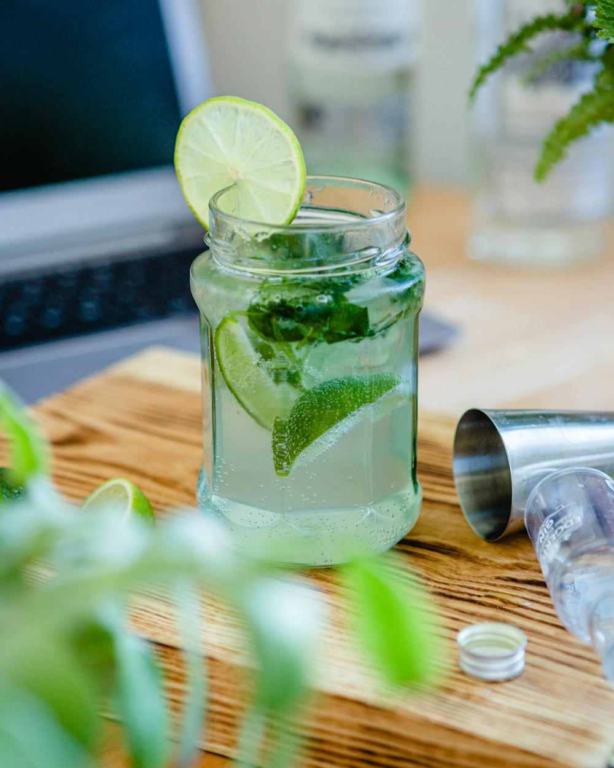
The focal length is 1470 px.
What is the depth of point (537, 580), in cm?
51.5
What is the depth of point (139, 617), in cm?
50.0
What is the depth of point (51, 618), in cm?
32.7
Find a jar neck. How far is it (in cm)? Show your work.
Position in the image: (315, 232)
Edges: (209, 246), (404, 221)
Size in pixels = sqrt((404 - 209)^2 + (246 - 221)^2) = 197 px
Actual size: about 6.6 cm
Depth = focal length * actual size / size in pixels = 1470 * 6.6 / 197 = 49.2 cm
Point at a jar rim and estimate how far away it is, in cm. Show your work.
Position in the image: (318, 227)
Edges: (210, 214), (405, 200)
Size in pixels = sqrt((405 - 210)^2 + (214 - 200)^2) = 196 px
Actual size: about 6.7 cm
Depth = focal length * actual size / size in pixels = 1470 * 6.7 / 196 = 50.2 cm
